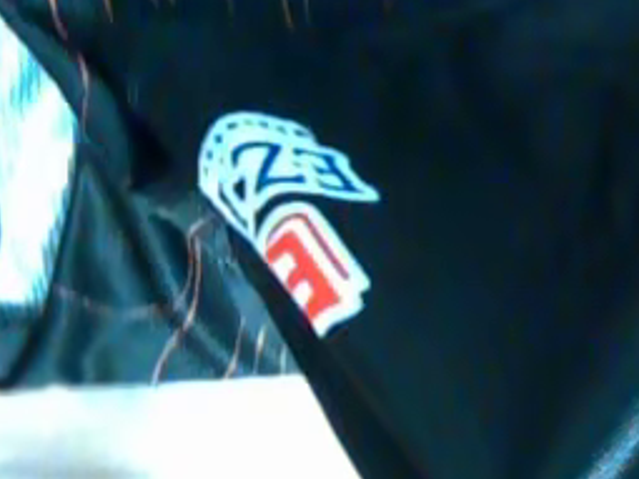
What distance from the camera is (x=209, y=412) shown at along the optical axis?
301mm

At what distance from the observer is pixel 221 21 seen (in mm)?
218

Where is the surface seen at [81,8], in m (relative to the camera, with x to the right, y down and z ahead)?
(-0.054, -0.054, 0.217)

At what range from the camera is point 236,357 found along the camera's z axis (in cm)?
28.6

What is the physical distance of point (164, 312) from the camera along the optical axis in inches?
10.70

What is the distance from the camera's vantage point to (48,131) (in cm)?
24.3

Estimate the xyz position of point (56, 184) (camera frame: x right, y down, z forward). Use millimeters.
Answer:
(-70, -14, 251)

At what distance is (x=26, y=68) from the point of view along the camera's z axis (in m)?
0.23

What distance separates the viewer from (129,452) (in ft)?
1.01

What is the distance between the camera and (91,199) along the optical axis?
0.25 m

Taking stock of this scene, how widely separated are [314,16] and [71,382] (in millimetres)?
141

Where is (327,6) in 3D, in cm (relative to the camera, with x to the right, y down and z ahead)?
(0.3, -5.9, 21.9)

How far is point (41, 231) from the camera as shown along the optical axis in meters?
0.26
